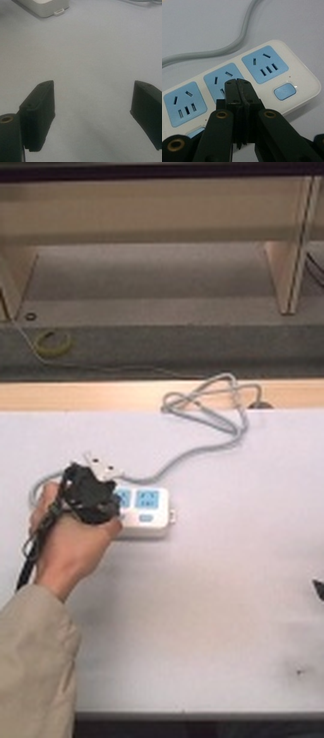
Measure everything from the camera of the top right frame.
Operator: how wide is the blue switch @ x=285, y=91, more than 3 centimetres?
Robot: no
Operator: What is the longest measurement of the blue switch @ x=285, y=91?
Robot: 1.9 centimetres
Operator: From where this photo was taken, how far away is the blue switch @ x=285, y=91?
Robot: 12.8 centimetres
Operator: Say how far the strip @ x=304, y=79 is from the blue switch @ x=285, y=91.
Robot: 2.2 centimetres
